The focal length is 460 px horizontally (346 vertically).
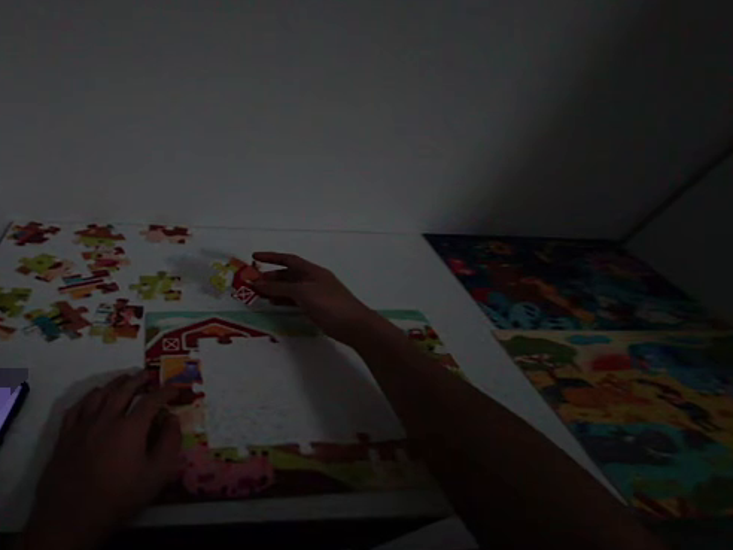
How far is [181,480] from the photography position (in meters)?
0.32

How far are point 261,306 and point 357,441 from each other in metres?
0.19

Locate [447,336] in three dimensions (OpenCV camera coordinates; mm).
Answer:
(80, 90, 564)

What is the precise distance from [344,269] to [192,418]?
33.4 centimetres

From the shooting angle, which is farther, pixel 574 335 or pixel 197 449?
pixel 574 335

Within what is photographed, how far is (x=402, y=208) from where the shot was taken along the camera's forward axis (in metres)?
0.74

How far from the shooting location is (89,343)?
39.2 centimetres

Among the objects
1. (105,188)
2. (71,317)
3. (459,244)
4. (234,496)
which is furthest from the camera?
(459,244)

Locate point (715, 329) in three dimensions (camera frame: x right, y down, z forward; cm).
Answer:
(41.3, 9.0, 74.8)

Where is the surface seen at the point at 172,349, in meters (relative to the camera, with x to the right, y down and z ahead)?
(-0.184, 0.097, 0.419)

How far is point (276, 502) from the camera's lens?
336 millimetres

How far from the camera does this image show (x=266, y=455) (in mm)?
363

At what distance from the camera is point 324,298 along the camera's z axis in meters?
0.44

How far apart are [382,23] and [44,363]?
74.7 centimetres

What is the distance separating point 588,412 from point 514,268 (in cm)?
27.7

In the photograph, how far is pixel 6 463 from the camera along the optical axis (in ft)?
0.92

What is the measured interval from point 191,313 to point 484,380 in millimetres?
307

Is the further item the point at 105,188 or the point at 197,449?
the point at 105,188

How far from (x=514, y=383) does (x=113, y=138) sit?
0.61 meters

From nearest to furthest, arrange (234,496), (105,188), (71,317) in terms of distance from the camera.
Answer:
(234,496) < (71,317) < (105,188)

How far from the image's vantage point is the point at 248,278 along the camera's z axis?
47.5 centimetres

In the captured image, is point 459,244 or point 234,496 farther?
point 459,244

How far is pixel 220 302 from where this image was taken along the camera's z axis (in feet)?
1.63
